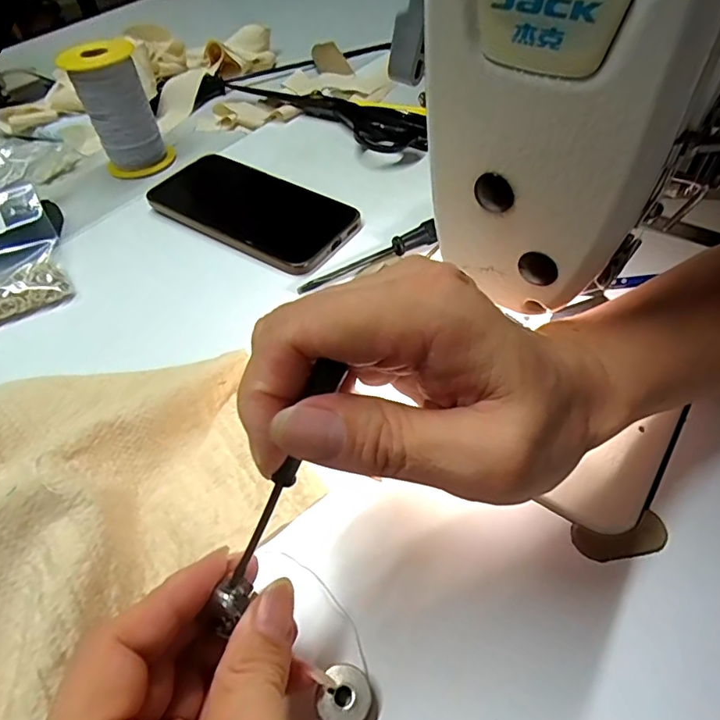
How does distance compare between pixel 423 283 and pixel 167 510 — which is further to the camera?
pixel 167 510

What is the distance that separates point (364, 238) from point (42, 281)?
0.718 ft

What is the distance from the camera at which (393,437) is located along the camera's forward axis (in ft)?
0.465

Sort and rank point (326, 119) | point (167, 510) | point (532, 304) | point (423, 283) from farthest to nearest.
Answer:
point (326, 119) → point (167, 510) → point (532, 304) → point (423, 283)

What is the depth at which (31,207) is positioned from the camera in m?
0.373

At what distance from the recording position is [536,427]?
5.44 inches

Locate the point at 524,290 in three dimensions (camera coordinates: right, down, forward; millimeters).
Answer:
(68, -29, 208)

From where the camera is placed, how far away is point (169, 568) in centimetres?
22.9

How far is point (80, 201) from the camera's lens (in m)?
0.434

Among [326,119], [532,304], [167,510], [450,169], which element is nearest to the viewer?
[450,169]

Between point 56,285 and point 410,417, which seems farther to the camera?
point 56,285

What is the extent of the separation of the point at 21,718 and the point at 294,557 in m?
0.104

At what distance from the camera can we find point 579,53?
13.8 centimetres

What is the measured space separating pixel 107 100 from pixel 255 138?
0.417ft

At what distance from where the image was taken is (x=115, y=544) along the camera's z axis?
21.9 cm

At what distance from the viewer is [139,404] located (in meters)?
0.253

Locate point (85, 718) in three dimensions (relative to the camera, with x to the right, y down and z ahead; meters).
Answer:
(-0.072, 0.094, 0.137)

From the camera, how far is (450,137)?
0.596 feet

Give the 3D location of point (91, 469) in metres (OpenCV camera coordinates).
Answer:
(-0.121, 0.050, 0.235)

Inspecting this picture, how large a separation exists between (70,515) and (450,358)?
17.5 cm

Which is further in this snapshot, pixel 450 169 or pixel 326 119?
pixel 326 119

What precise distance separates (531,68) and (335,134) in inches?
13.95

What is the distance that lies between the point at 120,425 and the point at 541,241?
0.672 feet
